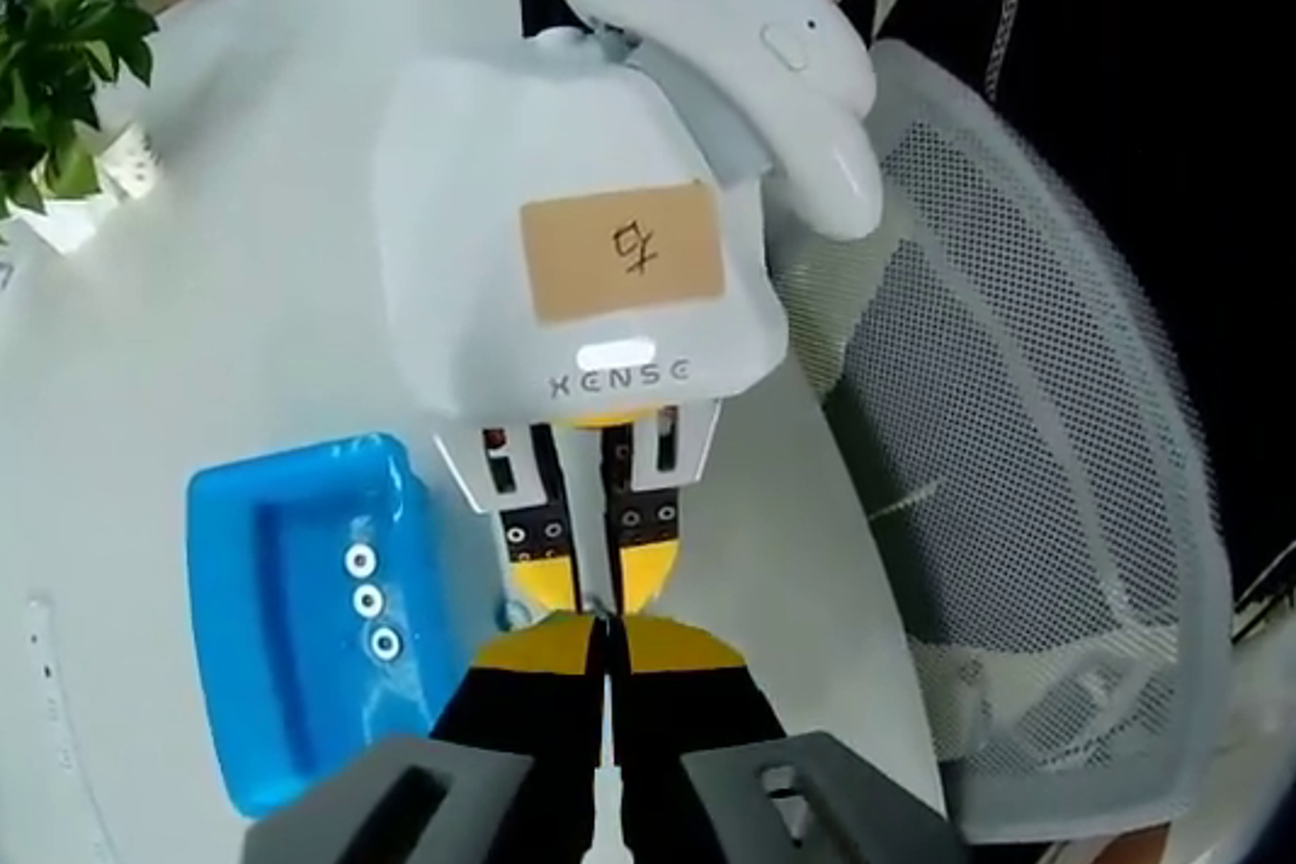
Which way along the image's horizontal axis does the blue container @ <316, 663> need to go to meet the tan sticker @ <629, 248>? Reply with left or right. right
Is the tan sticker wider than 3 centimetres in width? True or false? False.
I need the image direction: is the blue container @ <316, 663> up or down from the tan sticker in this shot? down
